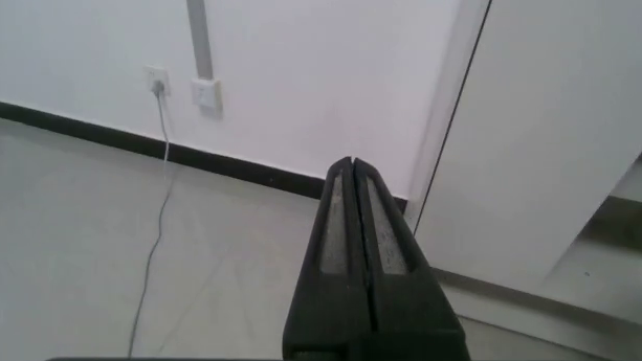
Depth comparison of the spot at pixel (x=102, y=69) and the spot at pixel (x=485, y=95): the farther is the spot at pixel (x=102, y=69).
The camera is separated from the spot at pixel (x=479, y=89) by 408 millimetres.
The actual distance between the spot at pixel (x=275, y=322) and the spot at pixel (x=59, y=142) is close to 838 millimetres.
